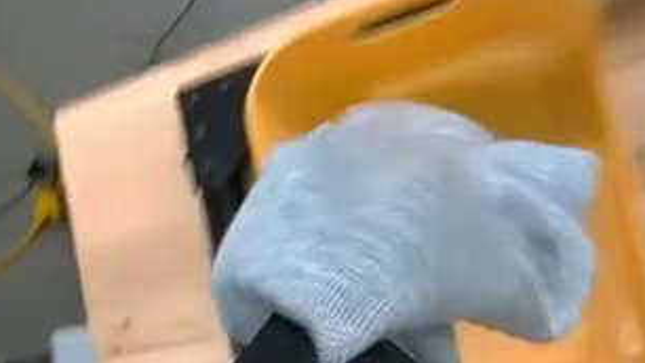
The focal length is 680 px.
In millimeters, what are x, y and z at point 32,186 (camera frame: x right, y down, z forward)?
(-662, 11, 1498)

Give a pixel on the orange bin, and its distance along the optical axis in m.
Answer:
(635,288), 0.298 m

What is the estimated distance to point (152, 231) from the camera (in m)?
0.417

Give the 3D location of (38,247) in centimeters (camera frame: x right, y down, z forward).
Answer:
(-64.1, 14.9, 147.7)

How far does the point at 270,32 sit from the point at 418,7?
0.111m

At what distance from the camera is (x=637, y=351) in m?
0.308

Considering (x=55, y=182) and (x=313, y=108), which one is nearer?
(x=313, y=108)

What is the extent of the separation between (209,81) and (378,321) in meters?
0.308

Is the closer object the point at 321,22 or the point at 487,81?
the point at 321,22

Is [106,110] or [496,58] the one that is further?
[106,110]

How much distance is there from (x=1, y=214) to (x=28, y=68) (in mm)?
345

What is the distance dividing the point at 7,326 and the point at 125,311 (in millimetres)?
1263

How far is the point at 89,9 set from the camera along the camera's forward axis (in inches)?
57.83

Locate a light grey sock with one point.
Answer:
[401,245]

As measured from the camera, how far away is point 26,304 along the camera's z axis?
4.866 ft

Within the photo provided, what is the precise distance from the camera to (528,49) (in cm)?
32.5

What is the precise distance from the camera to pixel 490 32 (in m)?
0.318

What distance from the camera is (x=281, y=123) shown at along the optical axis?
32.0cm

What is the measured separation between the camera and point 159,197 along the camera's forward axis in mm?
416
